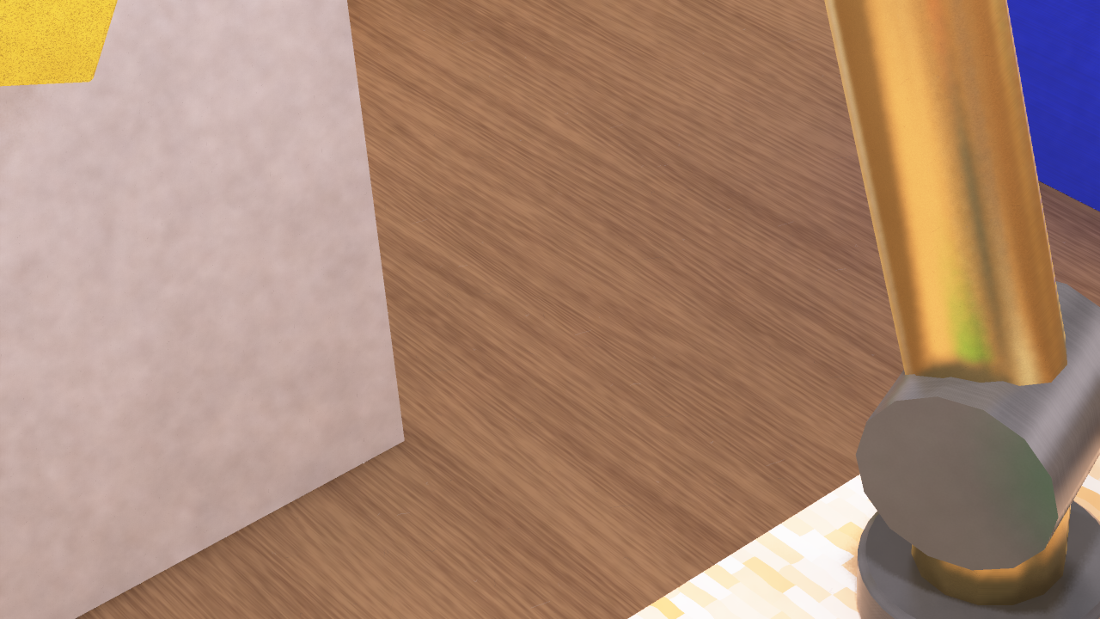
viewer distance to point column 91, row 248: 2.29 m
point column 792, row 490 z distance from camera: 2.59 m
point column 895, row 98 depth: 0.98 m
